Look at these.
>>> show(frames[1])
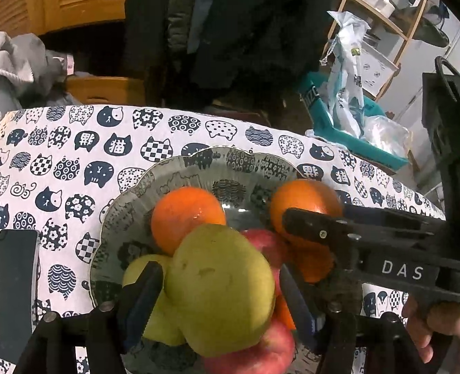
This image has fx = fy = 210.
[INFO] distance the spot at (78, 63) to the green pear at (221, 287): 87.9 centimetres.
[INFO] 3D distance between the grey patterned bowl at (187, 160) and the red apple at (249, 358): 20.7 centimetres.
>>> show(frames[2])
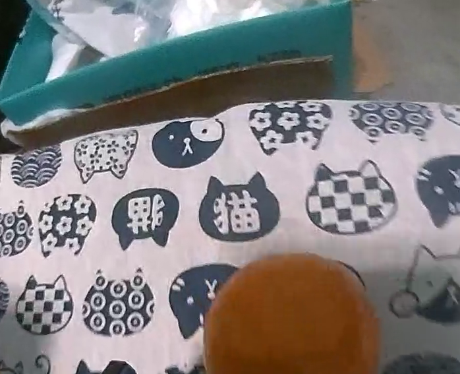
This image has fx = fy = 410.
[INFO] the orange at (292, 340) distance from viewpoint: 11.9 centimetres.
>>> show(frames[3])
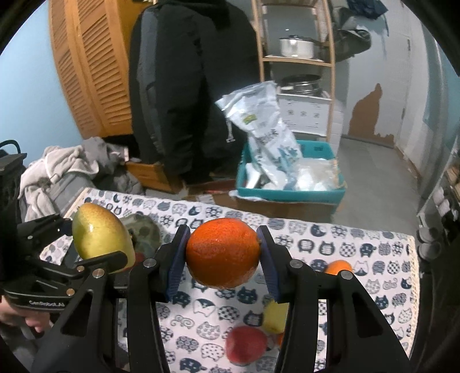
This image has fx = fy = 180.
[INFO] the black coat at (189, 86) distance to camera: 49.8 centimetres.
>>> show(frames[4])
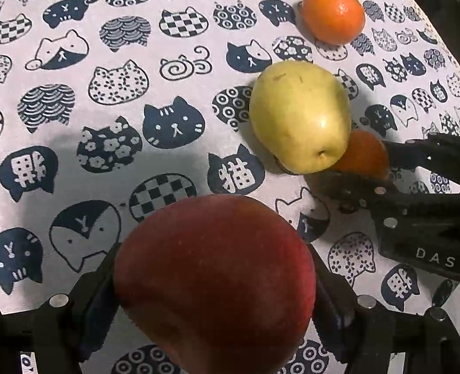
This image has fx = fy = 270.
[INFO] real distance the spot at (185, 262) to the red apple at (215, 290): 1.1 centimetres.
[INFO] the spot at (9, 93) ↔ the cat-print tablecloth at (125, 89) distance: 8.4 centimetres.
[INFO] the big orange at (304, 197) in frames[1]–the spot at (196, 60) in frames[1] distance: 38.6 centimetres.
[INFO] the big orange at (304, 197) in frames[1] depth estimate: 16.2 centimetres.
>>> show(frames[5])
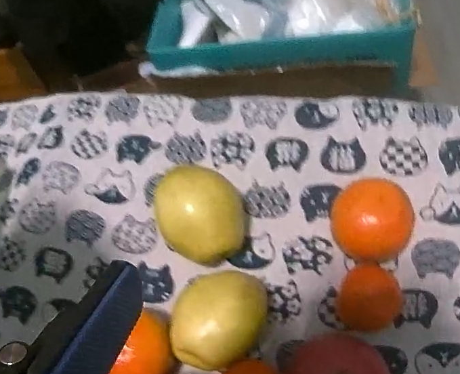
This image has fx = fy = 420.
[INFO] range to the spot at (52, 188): 39.6 centimetres.
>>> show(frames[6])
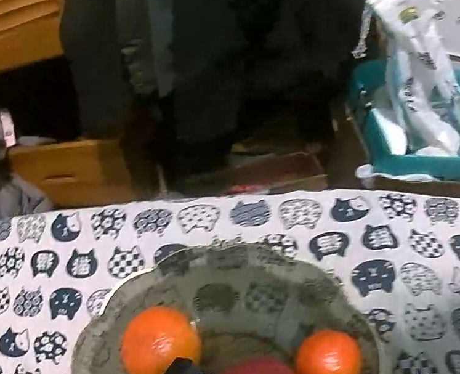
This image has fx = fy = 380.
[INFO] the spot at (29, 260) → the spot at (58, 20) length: 43.6 centimetres.
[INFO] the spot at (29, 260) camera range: 38.5 centimetres.
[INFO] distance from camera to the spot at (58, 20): 58.9 centimetres.
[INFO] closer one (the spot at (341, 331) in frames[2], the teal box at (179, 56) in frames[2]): The spot at (341, 331) in frames[2].
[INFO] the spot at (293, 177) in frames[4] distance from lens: 18.6 centimetres.
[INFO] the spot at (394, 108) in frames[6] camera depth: 55.4 centimetres.
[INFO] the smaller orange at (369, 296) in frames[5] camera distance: 26.4 centimetres.
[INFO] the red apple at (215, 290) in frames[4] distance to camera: 6.5 centimetres.
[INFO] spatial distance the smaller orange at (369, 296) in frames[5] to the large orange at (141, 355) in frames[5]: 16.1 centimetres.
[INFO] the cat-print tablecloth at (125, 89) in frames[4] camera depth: 16.4 centimetres.
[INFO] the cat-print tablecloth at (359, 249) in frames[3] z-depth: 29.1 centimetres.
